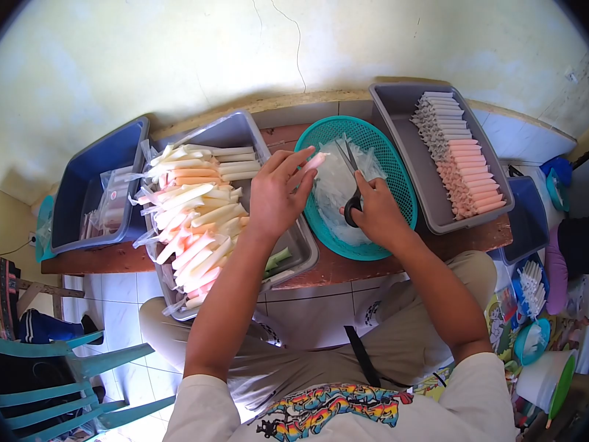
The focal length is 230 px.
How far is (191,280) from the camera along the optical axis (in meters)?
0.368

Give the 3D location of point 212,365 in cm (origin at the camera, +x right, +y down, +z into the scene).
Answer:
(-12.2, 21.5, 27.0)

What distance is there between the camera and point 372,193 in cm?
37.2

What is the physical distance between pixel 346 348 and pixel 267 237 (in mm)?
350

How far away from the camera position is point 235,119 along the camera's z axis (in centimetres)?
47.0

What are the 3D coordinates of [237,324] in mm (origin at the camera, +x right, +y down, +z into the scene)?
(-83, 150, 297)

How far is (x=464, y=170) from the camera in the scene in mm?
416

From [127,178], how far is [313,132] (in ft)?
1.437

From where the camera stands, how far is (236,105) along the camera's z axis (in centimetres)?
56.1

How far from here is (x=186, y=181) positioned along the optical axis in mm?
443

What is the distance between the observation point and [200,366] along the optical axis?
26.7cm

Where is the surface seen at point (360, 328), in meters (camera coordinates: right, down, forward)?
(0.214, 0.342, 0.644)

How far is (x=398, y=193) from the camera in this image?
0.453 m

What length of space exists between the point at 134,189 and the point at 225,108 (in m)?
0.328

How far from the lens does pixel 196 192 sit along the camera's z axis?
39.8 centimetres

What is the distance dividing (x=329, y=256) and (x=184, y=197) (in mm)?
325

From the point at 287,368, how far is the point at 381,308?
1.043ft

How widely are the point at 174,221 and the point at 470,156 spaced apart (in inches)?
26.63
